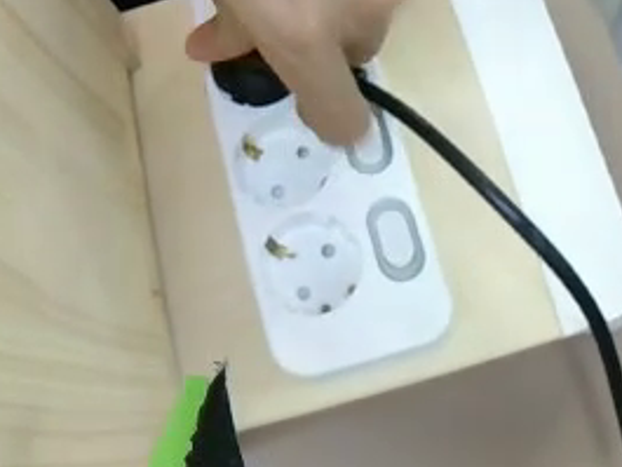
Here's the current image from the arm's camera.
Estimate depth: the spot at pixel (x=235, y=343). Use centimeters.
Close to 34.9 cm.
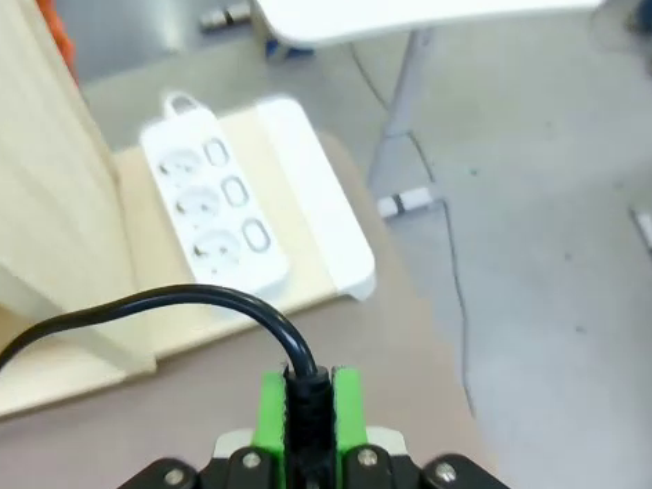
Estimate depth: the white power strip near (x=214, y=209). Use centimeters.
Close to 38.3 cm.
